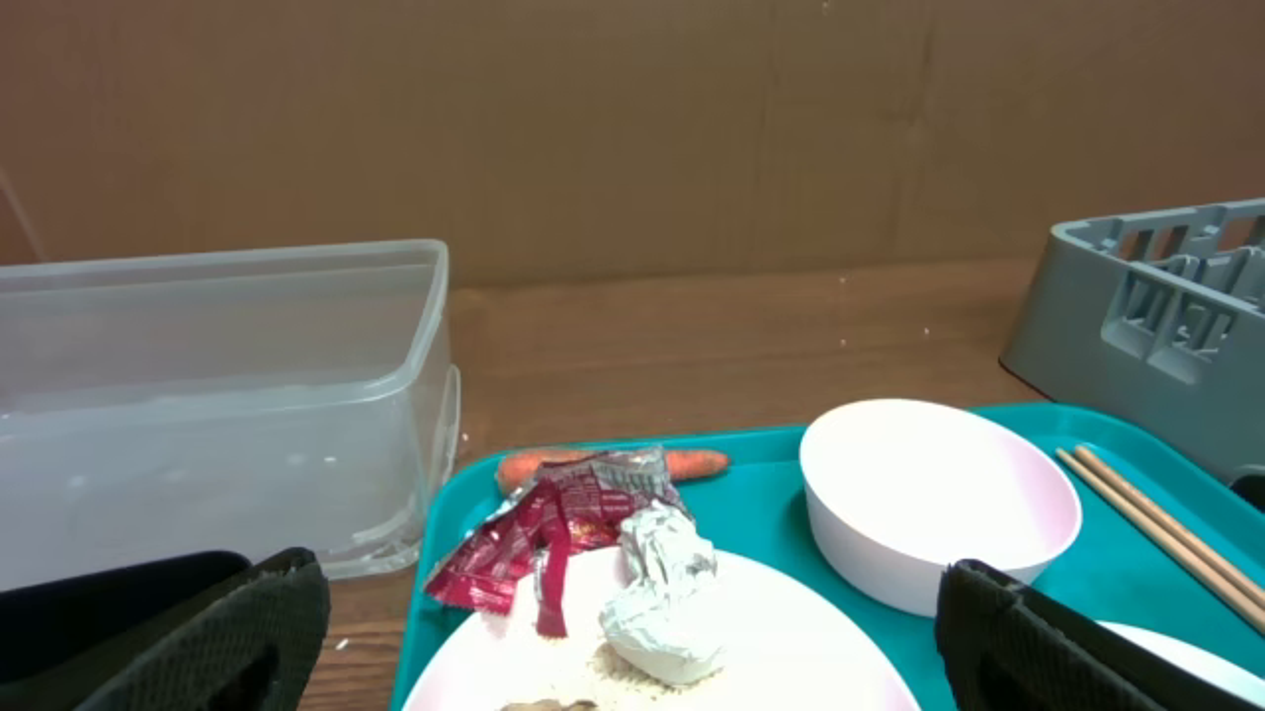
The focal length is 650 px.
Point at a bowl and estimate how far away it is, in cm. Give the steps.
Position in the image: (933, 490)
Endpoints: (815, 535), (1045, 456)
Size in pixels = √((1045 - 815)² + (535 - 456)²) = 243 px
True size ≈ 11.7 cm
Distance from the camera = focal length × true size / size in pixels = 650 × 11.7 / 243 = 31.3 cm
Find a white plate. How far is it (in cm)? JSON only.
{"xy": [801, 648], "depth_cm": 25.7}
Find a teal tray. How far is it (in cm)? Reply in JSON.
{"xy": [1113, 579], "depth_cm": 29.5}
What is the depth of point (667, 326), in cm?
53.1
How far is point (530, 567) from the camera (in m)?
0.275
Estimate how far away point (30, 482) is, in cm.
25.8
